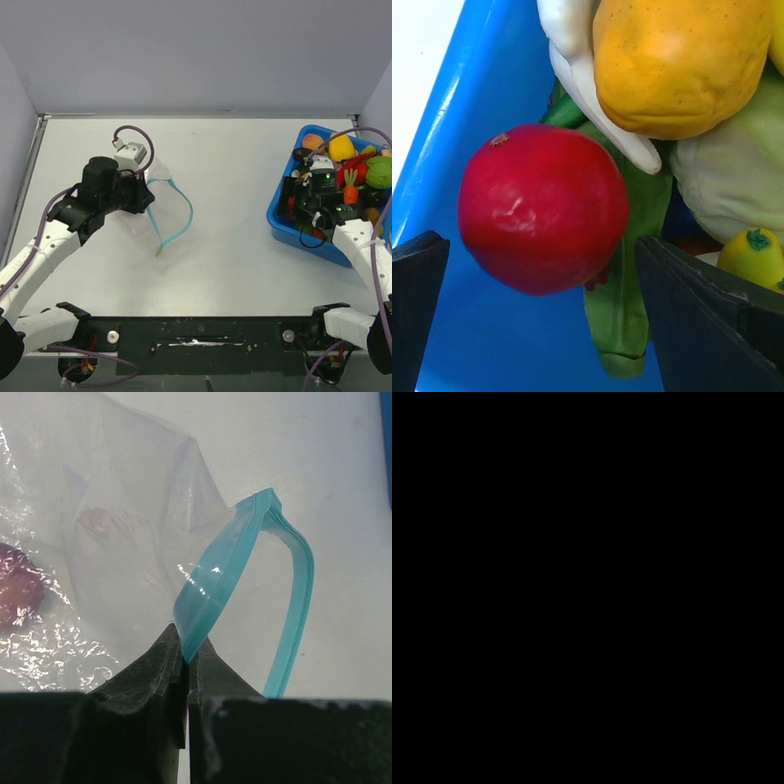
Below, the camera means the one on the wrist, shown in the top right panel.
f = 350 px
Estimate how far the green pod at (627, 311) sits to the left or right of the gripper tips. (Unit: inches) right: 1.7 inches
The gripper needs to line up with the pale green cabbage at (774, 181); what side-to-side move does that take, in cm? right: 8.9 centimeters
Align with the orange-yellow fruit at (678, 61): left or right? right
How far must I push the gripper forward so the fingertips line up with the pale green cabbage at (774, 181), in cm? 0.7 centimeters
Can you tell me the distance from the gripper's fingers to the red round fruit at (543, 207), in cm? 3.7 centimeters
